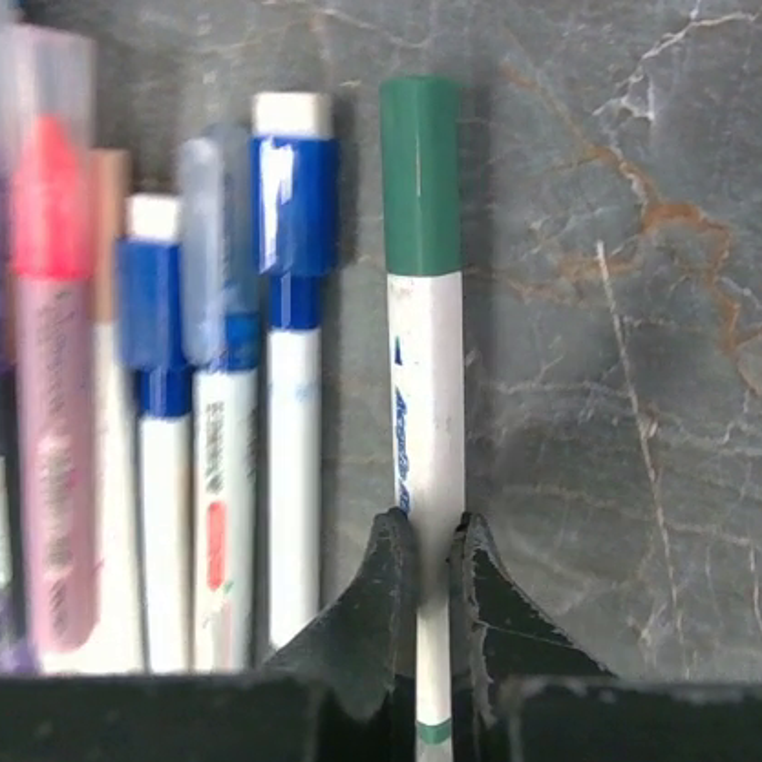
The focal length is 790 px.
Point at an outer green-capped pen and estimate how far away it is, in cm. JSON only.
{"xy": [421, 99], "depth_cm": 12.4}
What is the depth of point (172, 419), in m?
0.150
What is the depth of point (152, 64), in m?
0.141
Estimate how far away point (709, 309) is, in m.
0.142
